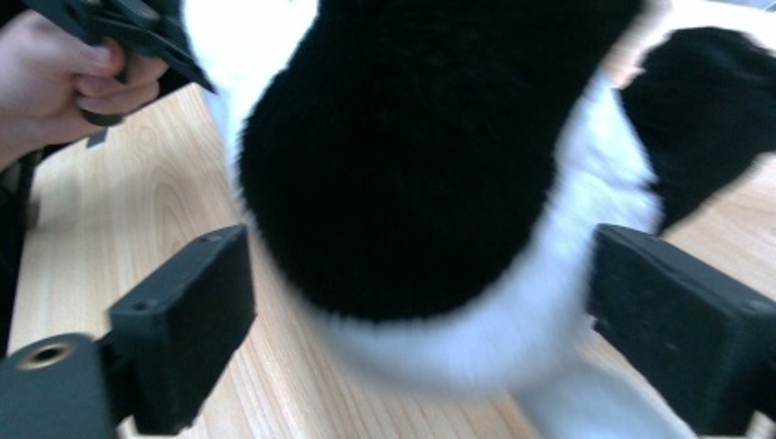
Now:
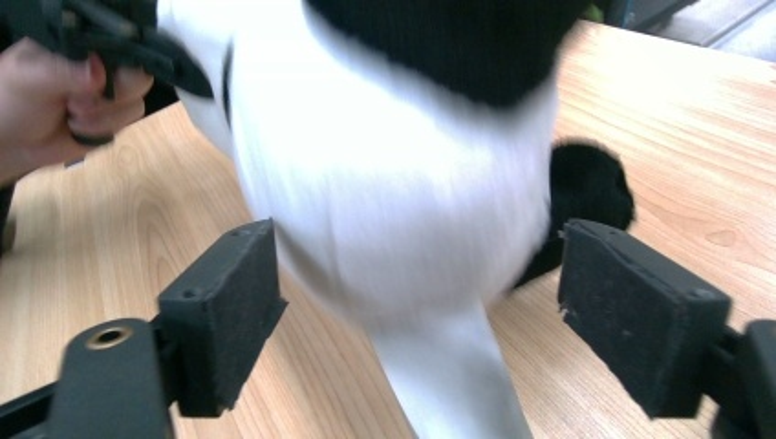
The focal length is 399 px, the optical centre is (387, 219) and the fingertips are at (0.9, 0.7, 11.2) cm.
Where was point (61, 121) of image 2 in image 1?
[69, 98]
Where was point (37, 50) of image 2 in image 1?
[51, 26]
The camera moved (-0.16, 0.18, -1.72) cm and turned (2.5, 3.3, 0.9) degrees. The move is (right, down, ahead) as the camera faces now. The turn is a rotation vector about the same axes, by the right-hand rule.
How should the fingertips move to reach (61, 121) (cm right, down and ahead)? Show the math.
Same point in image 1: (69, 98)
Lens distortion: small
With the camera's turn undone = (69, 98) rotated by (-2.5, -3.3, -0.9) degrees = (32, 117)
Disparity in x = 32 − 61 = -29 px
Pixels from centre = 32 − 387 = -355 px
Depth = (focal length × move right − pixels from centre × move ahead) / disparity = (399 × (-0.16) − (-355) × (-1.72)) / (-29) = (-63.84 − 610.6) / (-29) = -674.44 / (-29) = 23.3 cm
Right of the camera ≈ -19.2 cm
Down from the camera ≈ -5.8 cm
Offset = (right, down, depth) − fingertips = (-19.2, -5.8, 23.3) − (0.9, 0.7, 11.2) = (-20.1, -6.5, 12.1) cm
Between the fingers? no
